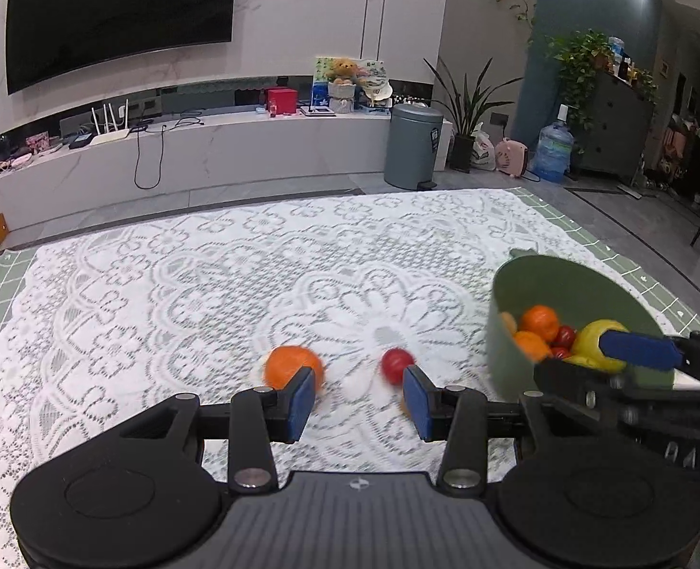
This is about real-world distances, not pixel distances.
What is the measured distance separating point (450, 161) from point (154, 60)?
1.776 m

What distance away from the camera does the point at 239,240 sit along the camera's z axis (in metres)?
0.459

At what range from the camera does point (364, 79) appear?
1.706 metres

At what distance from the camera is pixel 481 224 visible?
0.562 meters

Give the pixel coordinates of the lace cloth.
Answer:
[166, 280]

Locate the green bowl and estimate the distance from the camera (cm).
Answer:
(548,276), 33.7 cm

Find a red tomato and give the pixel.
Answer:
(395, 365)

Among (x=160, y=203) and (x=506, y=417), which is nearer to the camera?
(x=506, y=417)

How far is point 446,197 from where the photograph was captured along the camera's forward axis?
2.084ft

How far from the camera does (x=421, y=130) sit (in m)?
1.544

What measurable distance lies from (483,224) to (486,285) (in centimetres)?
18.3

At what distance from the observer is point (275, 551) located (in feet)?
0.137

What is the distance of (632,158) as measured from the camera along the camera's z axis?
249.8cm

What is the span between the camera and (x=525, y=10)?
5.500ft

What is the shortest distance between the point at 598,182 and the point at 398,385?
324.8 centimetres

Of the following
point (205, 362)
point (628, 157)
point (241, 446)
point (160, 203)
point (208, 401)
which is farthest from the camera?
point (628, 157)

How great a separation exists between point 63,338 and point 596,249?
32.32 inches

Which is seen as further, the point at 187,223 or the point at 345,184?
the point at 345,184

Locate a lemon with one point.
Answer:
(592,343)

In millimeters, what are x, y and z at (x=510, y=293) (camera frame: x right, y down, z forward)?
(158, 8, 325)

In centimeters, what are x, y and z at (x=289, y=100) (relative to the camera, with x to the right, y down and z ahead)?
(-30.2, -91.6, 159.6)
